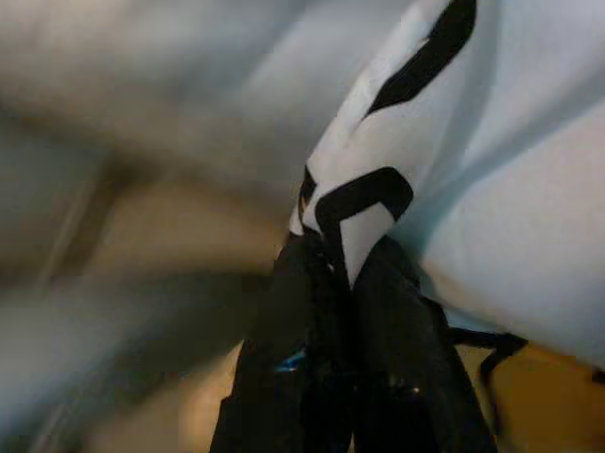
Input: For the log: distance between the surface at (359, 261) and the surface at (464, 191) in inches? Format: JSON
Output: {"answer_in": 1.1}
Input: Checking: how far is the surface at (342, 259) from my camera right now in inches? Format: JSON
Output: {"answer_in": 2.9}
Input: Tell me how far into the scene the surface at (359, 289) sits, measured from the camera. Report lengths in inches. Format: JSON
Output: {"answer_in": 2.7}
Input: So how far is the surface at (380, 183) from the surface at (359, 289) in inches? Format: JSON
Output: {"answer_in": 0.7}
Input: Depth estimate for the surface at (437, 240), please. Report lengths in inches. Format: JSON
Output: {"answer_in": 3.4}
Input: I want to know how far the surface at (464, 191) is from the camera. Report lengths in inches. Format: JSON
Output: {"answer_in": 3.2}
